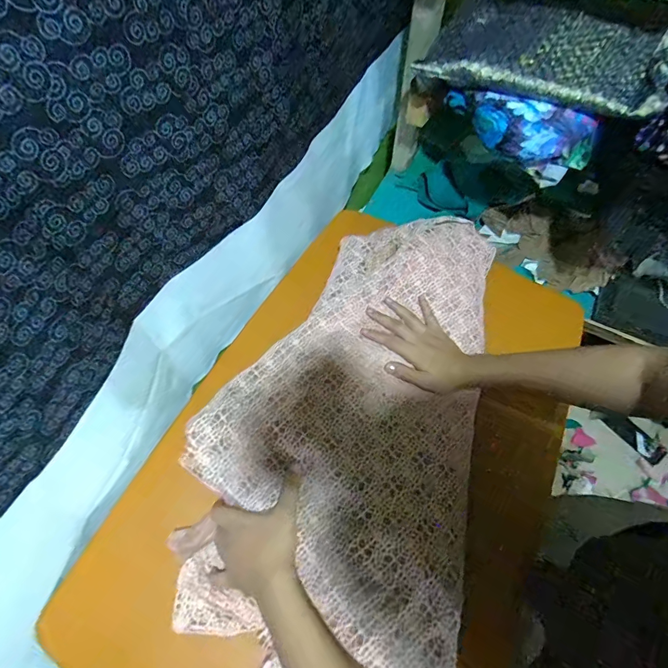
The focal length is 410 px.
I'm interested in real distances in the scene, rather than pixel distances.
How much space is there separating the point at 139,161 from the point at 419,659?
51.8 centimetres

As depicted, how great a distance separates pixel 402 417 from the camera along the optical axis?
475 mm

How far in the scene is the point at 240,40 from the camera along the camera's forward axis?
0.395m

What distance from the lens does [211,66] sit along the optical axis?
378 mm

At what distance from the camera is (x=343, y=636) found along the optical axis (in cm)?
37.4

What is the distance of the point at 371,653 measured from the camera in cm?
36.2

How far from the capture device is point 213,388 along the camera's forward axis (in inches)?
37.39

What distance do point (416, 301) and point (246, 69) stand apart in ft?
1.127

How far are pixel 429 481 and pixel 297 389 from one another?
18.1 cm

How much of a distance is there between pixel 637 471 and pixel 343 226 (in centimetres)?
111.2

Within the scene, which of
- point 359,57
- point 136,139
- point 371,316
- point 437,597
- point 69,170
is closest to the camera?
point 69,170

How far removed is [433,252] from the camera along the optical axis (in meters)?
0.576

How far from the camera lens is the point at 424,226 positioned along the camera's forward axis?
24.18 inches

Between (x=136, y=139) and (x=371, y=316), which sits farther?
(x=371, y=316)

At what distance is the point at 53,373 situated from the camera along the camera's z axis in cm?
37.2

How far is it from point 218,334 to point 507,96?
0.574 meters

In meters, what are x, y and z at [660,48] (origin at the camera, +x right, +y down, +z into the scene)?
(0.454, -0.397, 0.535)

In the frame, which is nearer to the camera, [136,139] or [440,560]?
[136,139]

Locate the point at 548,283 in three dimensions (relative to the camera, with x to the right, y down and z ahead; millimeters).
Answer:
(428, -100, 782)

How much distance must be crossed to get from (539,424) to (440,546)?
255mm

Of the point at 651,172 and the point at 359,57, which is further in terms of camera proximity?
the point at 359,57

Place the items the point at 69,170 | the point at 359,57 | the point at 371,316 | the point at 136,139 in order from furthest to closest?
1. the point at 359,57
2. the point at 371,316
3. the point at 136,139
4. the point at 69,170

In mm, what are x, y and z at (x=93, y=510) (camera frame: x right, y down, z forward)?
(-303, 224, 533)
